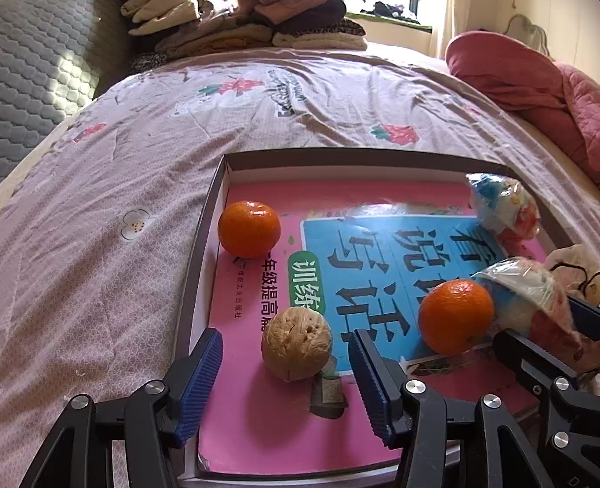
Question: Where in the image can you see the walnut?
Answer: (296, 343)

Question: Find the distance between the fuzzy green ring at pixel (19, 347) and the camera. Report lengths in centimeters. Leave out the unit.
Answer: no fuzzy green ring in this image

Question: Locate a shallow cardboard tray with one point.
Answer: (205, 221)

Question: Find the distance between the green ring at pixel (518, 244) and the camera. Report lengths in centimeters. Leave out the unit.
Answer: no green ring visible

